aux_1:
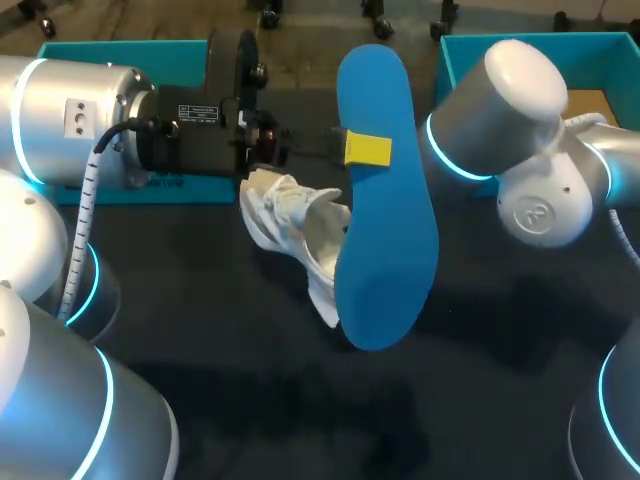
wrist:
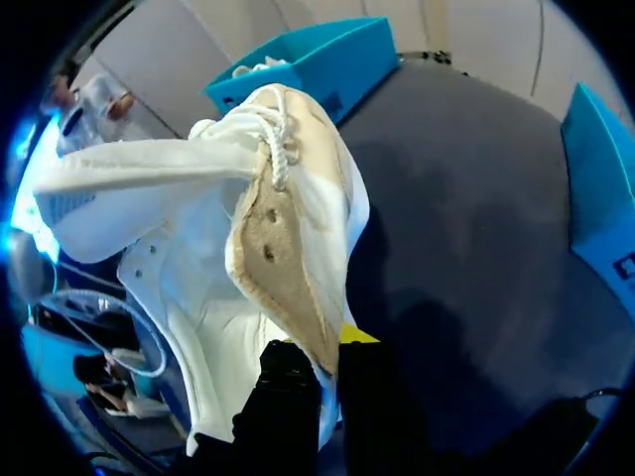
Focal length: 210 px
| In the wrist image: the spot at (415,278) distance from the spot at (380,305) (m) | 0.046 |
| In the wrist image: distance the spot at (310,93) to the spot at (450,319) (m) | 0.330 |
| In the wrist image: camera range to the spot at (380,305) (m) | 0.205 |
